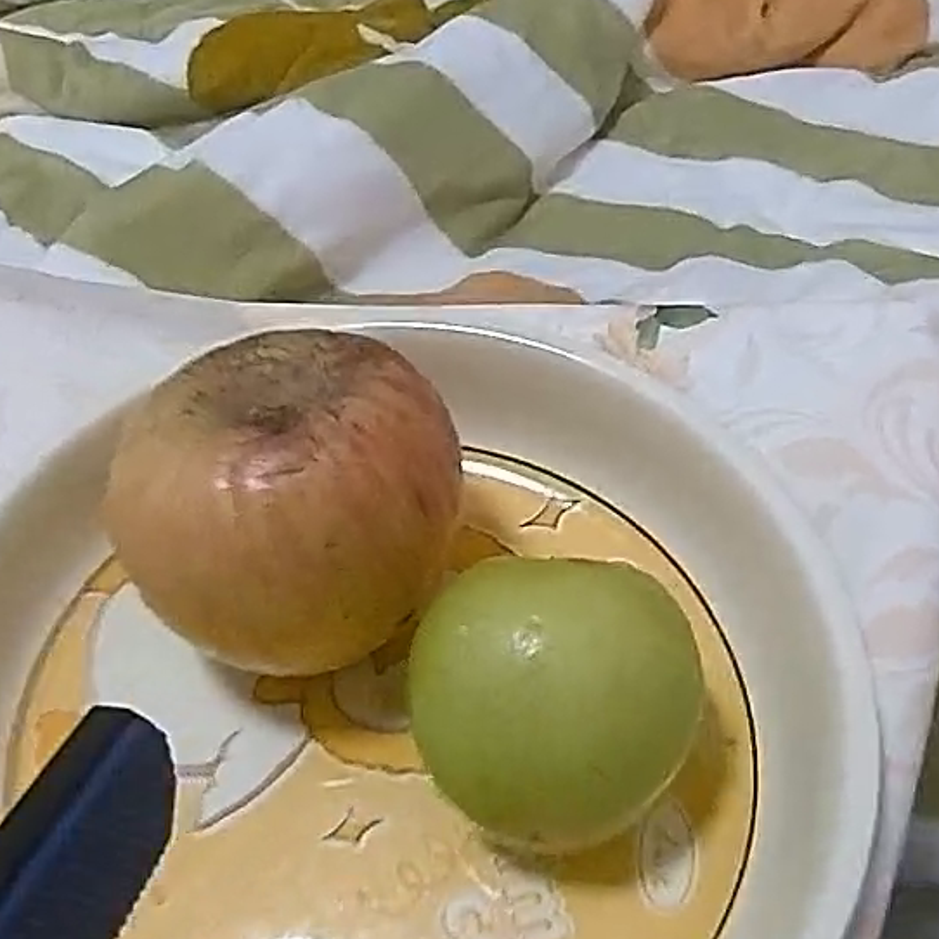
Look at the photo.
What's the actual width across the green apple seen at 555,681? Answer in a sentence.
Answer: That'd be about 5 cm.
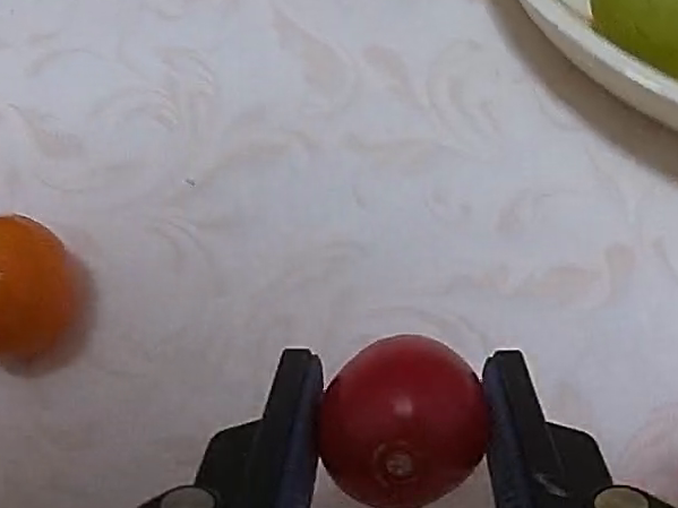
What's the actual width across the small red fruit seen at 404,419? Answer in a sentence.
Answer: That'd be about 3 cm.
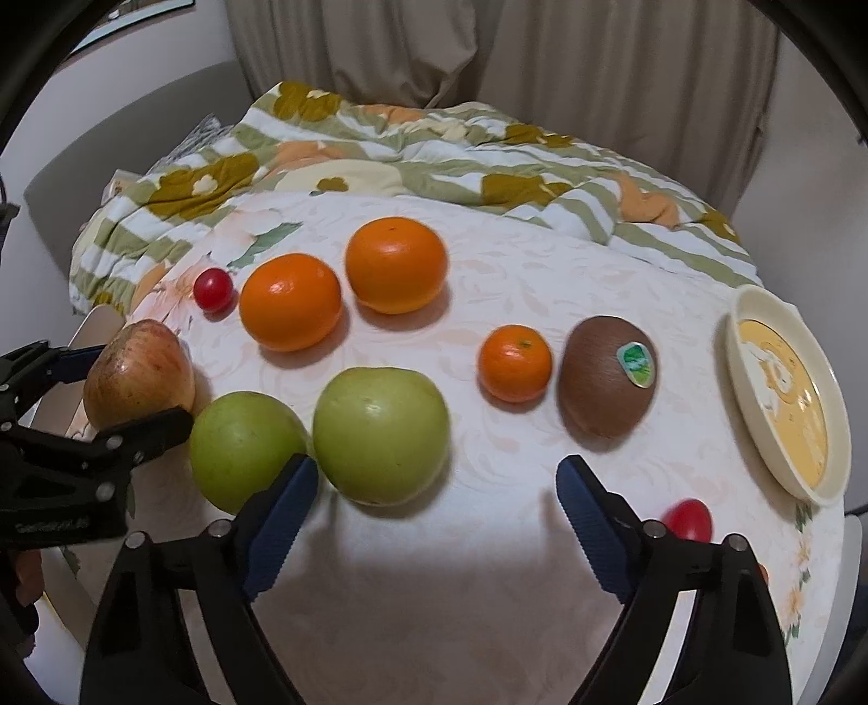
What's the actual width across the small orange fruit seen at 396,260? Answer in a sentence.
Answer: That'd be about 5 cm.
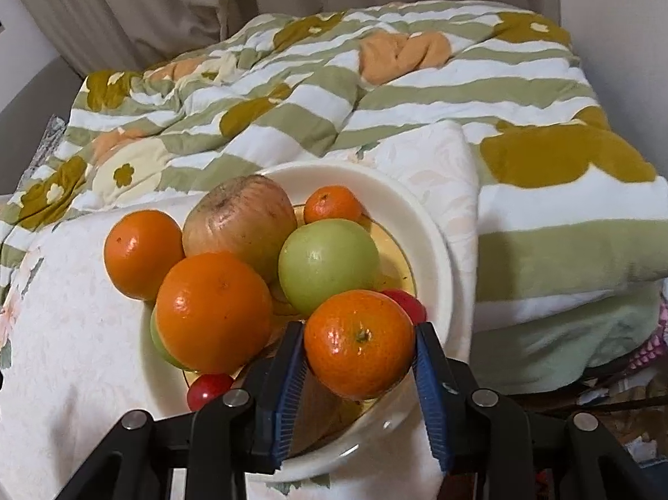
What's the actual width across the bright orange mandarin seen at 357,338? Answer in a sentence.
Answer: That'd be about 3 cm.
